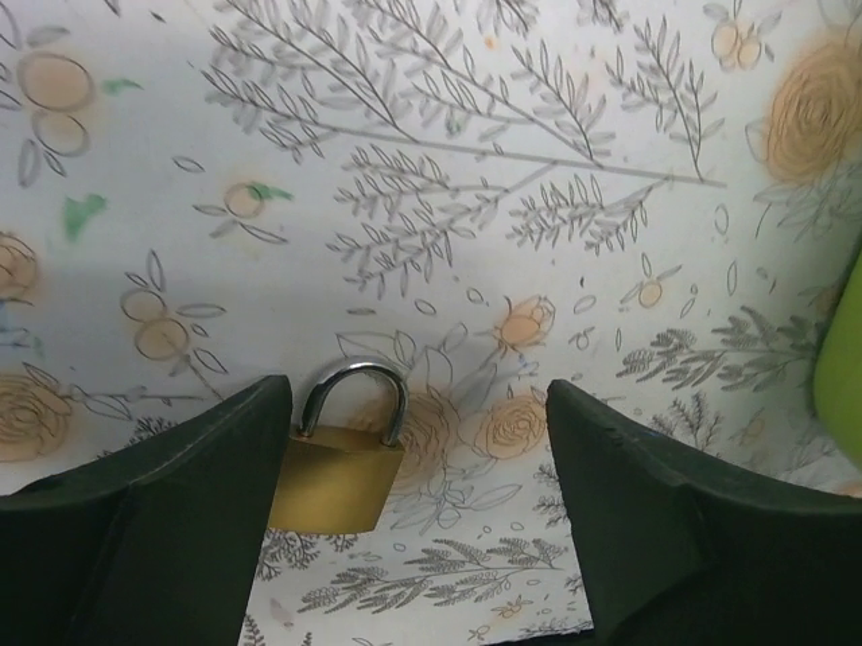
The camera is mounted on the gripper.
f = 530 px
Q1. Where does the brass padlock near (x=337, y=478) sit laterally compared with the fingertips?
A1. Roughly 2.3 centimetres left.

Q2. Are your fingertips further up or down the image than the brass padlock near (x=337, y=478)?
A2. In the image, the fingertips appear further up.

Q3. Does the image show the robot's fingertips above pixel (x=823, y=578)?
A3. Yes.

